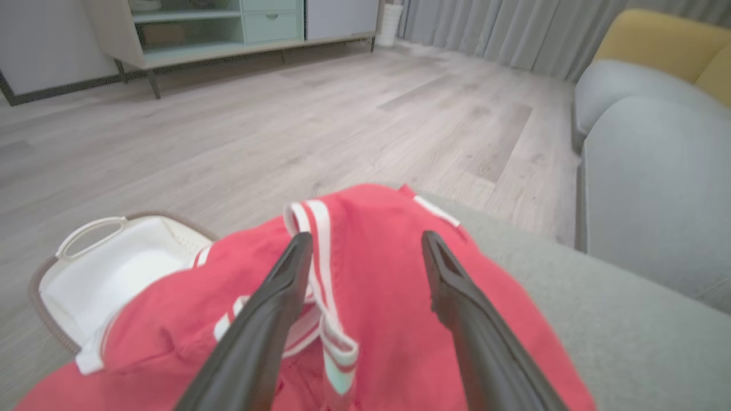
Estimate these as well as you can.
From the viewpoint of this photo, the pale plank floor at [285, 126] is 1230 millimetres away.
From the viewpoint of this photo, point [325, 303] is 107 millimetres away.
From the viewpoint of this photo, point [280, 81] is 1700 millimetres away.
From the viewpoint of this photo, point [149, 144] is 1014 millimetres away.
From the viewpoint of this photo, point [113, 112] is 1187 millimetres away.
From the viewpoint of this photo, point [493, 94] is 2008 millimetres away.
